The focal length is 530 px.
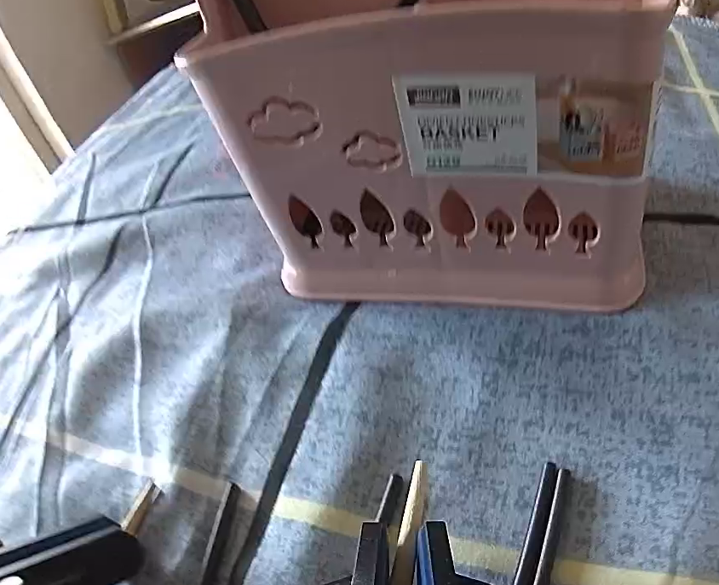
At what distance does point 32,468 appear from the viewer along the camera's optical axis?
0.628 feet

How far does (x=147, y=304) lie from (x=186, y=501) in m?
0.111

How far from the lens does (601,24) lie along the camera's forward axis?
10.7cm

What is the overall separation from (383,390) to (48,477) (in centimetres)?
14.8

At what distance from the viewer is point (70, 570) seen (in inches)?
4.82

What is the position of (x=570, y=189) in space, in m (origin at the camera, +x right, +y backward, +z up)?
(0.062, -0.149, 0.033)

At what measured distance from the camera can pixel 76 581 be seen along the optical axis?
4.78 inches

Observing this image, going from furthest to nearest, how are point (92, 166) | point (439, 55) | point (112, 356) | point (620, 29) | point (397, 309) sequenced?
point (92, 166) → point (112, 356) → point (397, 309) → point (439, 55) → point (620, 29)

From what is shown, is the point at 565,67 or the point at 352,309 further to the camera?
the point at 352,309

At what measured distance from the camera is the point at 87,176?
39.8cm

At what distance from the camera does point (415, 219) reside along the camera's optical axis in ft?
0.580

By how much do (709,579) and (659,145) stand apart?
212 mm

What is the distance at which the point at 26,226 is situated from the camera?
0.379 metres

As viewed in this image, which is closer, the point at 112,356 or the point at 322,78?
the point at 322,78

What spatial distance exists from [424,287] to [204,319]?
0.309ft

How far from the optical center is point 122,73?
1.348m

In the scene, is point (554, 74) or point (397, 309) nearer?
point (554, 74)

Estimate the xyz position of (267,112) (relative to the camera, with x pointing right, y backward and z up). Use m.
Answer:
(-0.029, -0.158, 0.058)

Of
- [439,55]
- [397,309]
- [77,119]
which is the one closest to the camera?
[439,55]

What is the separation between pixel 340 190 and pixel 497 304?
68mm

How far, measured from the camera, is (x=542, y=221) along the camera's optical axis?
0.162 meters

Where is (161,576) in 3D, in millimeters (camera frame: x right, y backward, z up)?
(-67, -143, -88)

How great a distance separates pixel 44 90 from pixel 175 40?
42.7 centimetres
